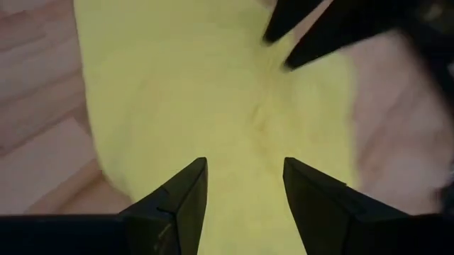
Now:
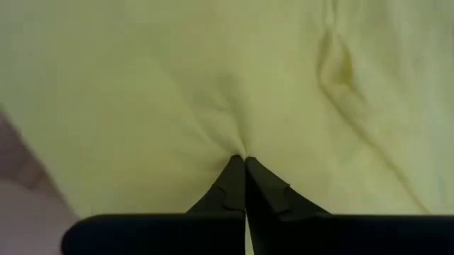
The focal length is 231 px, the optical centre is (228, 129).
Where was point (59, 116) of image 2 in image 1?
[111, 97]
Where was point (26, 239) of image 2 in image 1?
[70, 152]
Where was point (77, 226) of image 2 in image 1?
on the gripper
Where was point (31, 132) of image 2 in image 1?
[96, 100]
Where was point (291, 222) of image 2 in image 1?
on the gripper
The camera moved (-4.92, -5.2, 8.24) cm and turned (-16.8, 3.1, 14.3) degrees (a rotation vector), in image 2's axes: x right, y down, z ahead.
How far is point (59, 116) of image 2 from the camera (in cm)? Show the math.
Match in image 1: (111, 97)
Lens distortion: small
Corrected for the turn = (111, 97) rotated by (16.8, -3.1, -14.3) degrees = (72, 58)
Parallax in y = 58 - 116 = -58 px
Pixels from centre = 58 - 129 = -71 px
Depth = (focal length * move down - pixels from centre * move ahead) / parallax = (231 * (-5.2) - (-71) * 8.24) / (-58) = (-1201.2 - (-585.04)) / (-58) = -616.16 / (-58) = 10.6 cm
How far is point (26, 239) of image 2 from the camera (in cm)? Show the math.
Match in image 1: (70, 152)
Lens distortion: small
Corrected for the turn = (70, 152) rotated by (16.8, -3.1, -14.3) degrees = (55, 125)
Parallax in y = 125 - 239 = -114 px
Pixels from centre = 125 - 129 = -4 px
Depth = (focal length * move down - pixels from centre * move ahead) / parallax = (231 * (-5.2) - (-4) * 8.24) / (-114) = (-1201.2 - (-32.96)) / (-114) = -1168.24 / (-114) = 10.2 cm
